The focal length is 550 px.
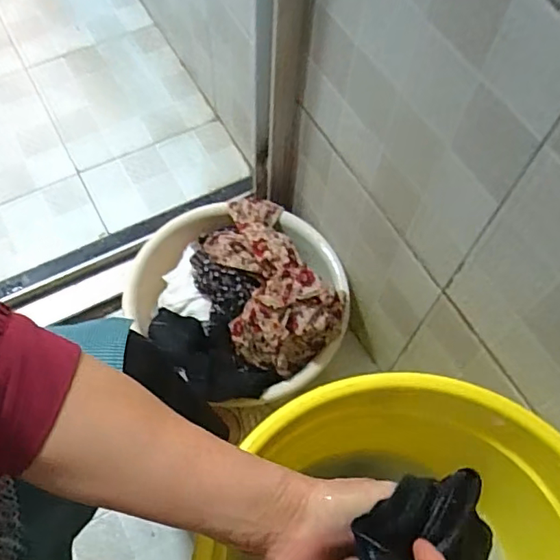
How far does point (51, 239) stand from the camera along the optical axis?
93.4 centimetres

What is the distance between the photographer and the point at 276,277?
2.344 ft

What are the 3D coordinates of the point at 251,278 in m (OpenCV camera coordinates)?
(-0.040, 0.000, 0.740)

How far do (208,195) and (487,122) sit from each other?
0.579 meters

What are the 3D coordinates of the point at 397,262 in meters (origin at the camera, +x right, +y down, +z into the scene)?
(0.145, -0.019, 0.695)

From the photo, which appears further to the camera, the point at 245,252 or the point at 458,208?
the point at 245,252

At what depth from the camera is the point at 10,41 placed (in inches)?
46.93

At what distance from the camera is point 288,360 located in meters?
0.735

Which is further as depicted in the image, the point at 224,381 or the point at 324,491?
the point at 224,381

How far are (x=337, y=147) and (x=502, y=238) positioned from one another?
0.860 feet

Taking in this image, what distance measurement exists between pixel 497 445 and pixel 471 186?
24.7 centimetres

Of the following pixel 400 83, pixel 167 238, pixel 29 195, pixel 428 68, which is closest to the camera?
pixel 428 68

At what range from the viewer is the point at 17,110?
3.592 feet

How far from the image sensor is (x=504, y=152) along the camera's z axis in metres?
0.456

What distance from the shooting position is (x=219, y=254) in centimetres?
75.9

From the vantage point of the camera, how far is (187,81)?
3.790 feet

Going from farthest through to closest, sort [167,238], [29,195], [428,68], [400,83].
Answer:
[29,195] > [167,238] > [400,83] > [428,68]

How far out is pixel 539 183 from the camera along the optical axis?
0.434m

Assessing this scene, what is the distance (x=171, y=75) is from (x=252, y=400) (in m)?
0.762

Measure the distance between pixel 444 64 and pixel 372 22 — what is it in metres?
0.105

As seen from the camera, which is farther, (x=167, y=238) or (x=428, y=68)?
(x=167, y=238)

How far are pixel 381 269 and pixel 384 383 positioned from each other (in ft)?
0.858

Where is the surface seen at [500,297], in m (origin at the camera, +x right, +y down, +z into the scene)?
(0.209, 0.019, 0.537)
